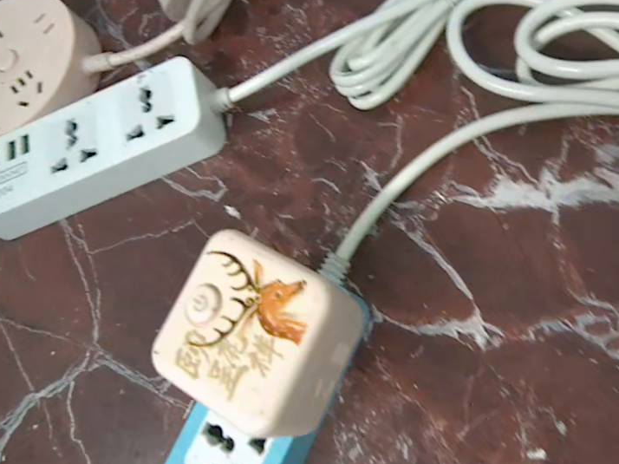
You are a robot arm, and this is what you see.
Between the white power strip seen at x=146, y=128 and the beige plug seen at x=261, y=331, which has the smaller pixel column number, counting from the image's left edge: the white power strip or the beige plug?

The white power strip.

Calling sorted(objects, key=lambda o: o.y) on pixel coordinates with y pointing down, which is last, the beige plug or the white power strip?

The beige plug.

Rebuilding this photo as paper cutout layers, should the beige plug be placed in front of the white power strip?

Yes.

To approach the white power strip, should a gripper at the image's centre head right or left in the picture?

Left.

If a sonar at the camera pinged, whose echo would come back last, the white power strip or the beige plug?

The white power strip.

